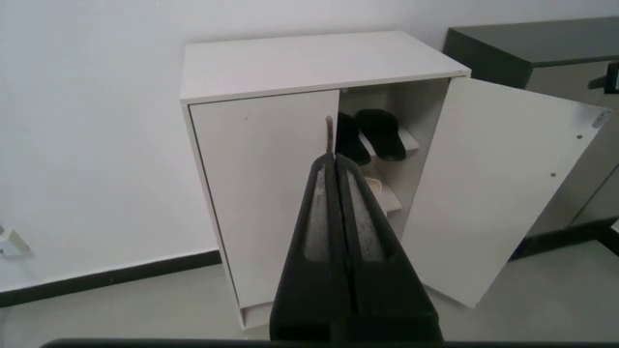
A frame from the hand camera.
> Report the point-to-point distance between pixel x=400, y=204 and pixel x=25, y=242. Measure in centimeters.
108.2 cm
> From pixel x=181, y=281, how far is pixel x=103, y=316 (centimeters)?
25.1 cm
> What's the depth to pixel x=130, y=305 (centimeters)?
105.5 cm
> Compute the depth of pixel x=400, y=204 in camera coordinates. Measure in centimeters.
91.6 cm
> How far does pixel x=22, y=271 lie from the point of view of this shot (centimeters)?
97.3 cm
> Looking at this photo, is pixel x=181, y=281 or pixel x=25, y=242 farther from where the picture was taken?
pixel x=181, y=281
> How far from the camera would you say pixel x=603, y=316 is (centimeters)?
114.1 cm
